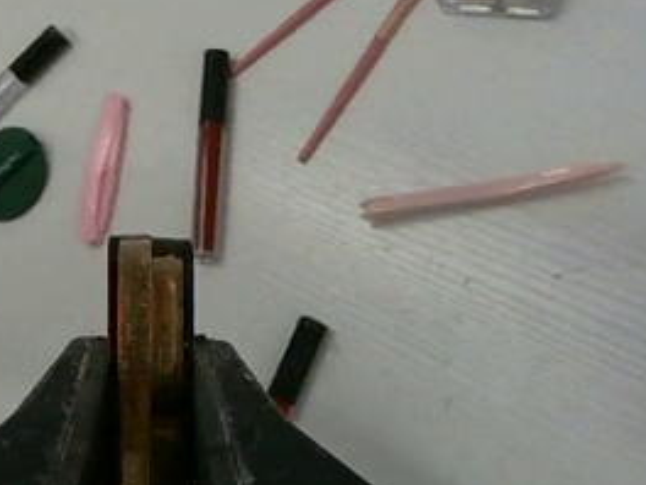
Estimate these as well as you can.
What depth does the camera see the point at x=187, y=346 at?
12.8 cm
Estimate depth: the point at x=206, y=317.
44.8 cm
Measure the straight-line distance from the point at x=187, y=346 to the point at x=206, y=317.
32.3 cm
